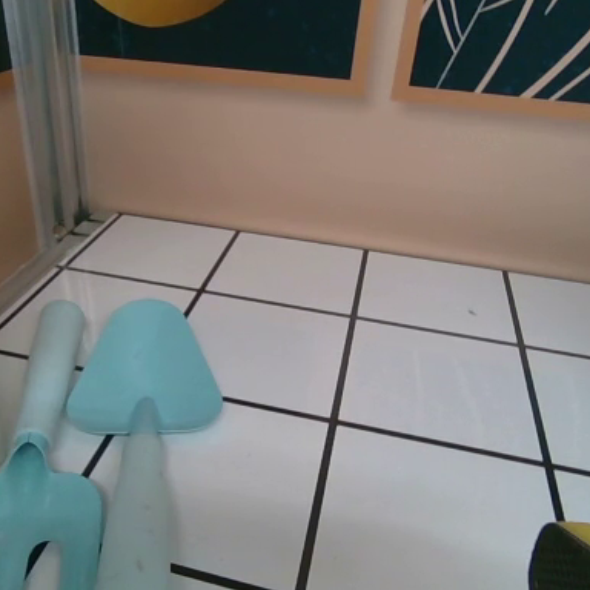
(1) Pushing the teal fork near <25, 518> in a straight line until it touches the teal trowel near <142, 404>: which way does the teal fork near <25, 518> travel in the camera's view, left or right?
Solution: right
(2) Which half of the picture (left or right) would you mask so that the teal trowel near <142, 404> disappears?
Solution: left
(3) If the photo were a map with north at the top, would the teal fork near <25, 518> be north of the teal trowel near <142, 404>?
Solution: no
